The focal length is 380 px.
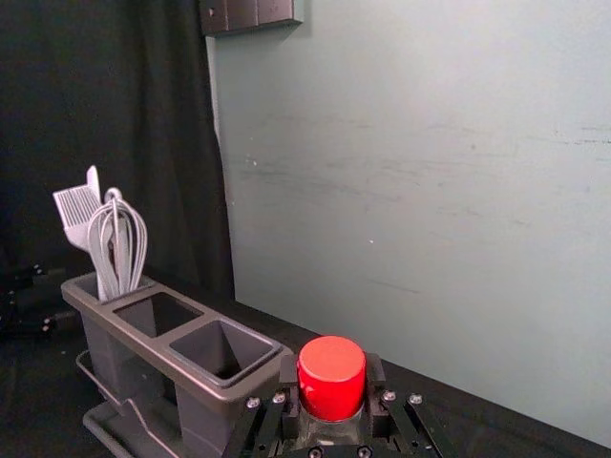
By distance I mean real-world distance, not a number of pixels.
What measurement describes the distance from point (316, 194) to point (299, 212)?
0.069m

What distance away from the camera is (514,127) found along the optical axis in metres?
0.593

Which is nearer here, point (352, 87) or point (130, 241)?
point (130, 241)

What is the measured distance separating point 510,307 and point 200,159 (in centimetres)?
76.0

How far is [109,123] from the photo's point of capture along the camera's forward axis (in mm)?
827

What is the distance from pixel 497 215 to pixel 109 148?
81.2 centimetres

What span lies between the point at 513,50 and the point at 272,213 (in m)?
0.593

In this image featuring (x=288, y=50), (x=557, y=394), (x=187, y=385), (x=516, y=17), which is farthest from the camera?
(x=288, y=50)

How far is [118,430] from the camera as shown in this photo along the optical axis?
0.372 m

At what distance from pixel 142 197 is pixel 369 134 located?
0.568 meters

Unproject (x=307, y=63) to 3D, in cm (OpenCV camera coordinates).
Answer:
(0.6, -34.2, 76.9)

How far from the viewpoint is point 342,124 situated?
764 mm

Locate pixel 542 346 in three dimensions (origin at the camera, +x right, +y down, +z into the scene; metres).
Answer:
(0.420, 0.207, 0.658)

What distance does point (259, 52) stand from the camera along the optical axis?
82.9cm

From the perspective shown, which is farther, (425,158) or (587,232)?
(425,158)

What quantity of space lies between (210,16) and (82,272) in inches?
24.13

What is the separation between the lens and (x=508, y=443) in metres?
0.369

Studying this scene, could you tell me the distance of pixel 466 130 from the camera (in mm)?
635

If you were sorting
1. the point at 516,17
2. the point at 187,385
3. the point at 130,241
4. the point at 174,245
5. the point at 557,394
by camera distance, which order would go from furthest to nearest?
the point at 174,245 → the point at 557,394 → the point at 516,17 → the point at 130,241 → the point at 187,385

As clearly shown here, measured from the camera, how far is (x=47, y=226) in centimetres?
80.0

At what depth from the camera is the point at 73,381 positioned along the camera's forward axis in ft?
1.479

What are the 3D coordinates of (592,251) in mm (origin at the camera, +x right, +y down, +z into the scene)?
(446, 33, 577)
